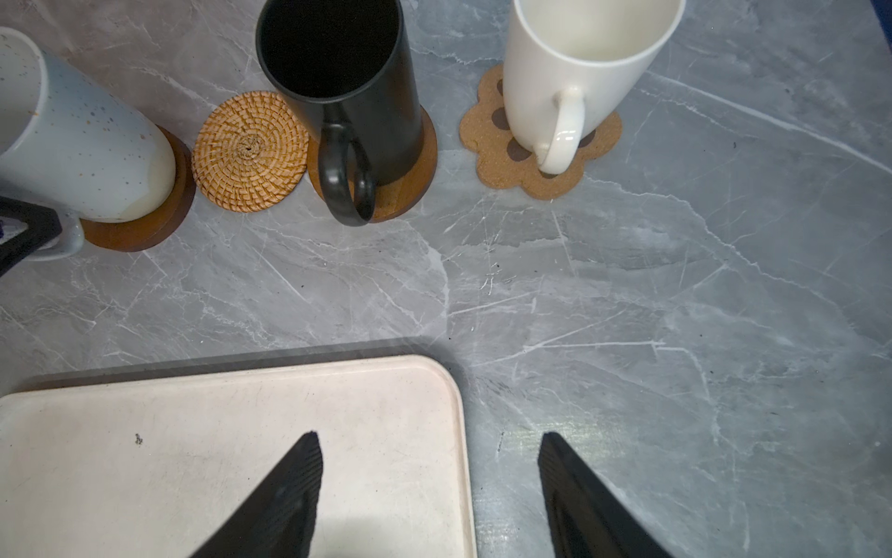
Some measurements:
In 3D, how far are the fingertips from the rattan coaster at pixel (251, 152)? Tell me briefly.
About 28.4 cm straight-line.
Robot: what's my move to the paw-shaped coaster at pixel (492, 140) in my own frame, on all axes? Answer in a sentence.
The fingertips need to go 4.3 cm to the right, 6.4 cm up and 21.2 cm forward.
What distance lies between the plain brown coaster at pixel (415, 179) and the tips of the gripper? Answer in a sentence.
I'd put it at 19.9 cm.
Does the glossy brown coaster at pixel (140, 232) appear on the left or right relative to the tool tip? Tell me briefly.
Left, judging by the image.
How far must you still advance to be level with the cream-white mug at pixel (579, 71)? Tell me briefly.
11.6 cm forward.
how far ahead along the gripper direction is the tray at pixel (448, 386)
Tell me briefly.
Still 10.6 cm.
Left or right: where is the cream-white mug at pixel (579, 71) relative to the jaws? Tell me briefly.
Right, I think.
